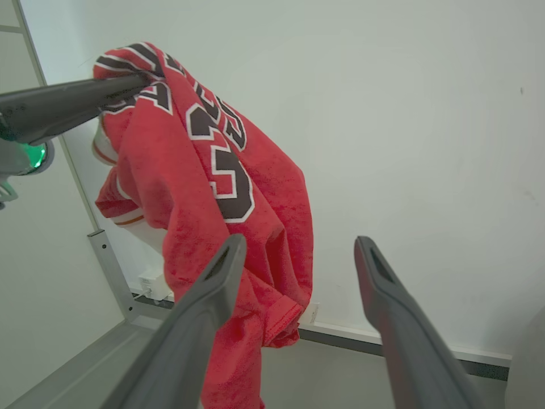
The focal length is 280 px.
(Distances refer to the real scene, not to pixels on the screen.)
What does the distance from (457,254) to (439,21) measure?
40.2 centimetres

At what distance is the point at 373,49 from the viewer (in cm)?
47.3

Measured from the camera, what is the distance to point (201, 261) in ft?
0.479

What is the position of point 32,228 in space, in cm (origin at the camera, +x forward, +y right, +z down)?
(72.0, -58.6, 6.0)

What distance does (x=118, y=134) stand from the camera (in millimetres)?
181

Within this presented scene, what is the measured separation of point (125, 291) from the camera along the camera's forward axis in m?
0.894

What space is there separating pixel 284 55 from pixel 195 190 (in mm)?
493

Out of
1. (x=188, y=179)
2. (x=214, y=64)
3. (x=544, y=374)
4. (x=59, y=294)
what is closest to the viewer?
(x=188, y=179)

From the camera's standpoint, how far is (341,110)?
0.530 metres

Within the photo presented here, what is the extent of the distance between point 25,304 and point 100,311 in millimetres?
190

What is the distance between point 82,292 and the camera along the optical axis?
810 mm

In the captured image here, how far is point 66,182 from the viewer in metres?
0.791

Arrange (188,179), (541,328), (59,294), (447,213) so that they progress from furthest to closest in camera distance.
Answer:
(59,294)
(447,213)
(541,328)
(188,179)

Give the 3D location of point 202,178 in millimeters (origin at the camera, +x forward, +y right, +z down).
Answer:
(157, -38, -14)

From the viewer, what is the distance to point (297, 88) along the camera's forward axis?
1.839 ft

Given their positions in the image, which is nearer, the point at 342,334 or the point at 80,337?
the point at 342,334

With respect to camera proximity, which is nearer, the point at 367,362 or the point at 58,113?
the point at 58,113

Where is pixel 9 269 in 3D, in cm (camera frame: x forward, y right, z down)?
(67.8, -61.1, 15.2)

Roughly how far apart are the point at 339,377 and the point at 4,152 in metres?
0.719

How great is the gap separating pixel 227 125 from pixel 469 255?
525 millimetres

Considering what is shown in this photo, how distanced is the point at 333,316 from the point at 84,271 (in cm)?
70.8

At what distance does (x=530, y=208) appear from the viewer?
41.6 cm

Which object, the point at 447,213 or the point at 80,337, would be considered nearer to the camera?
the point at 447,213
